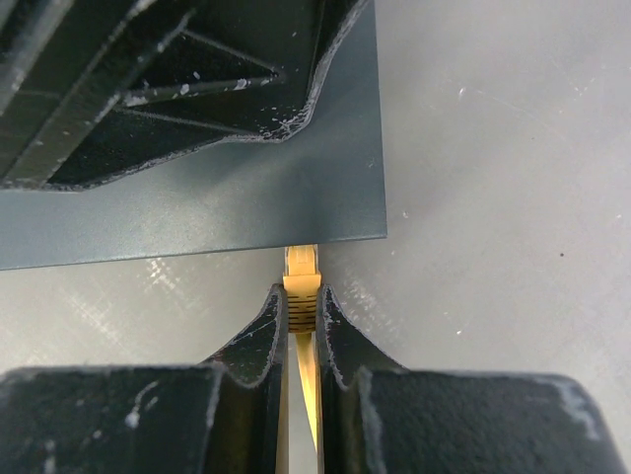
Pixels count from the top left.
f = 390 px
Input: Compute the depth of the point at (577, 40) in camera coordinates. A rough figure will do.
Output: The point at (577, 40) sits about 15 centimeters away.
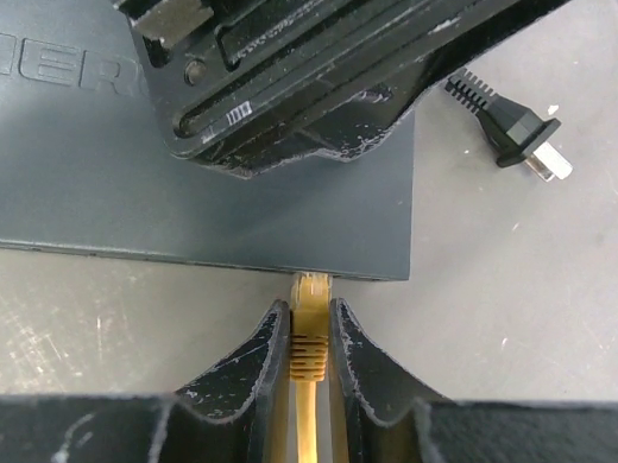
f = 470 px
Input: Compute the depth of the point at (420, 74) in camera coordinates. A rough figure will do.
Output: The point at (420, 74) sits about 10 centimeters away.
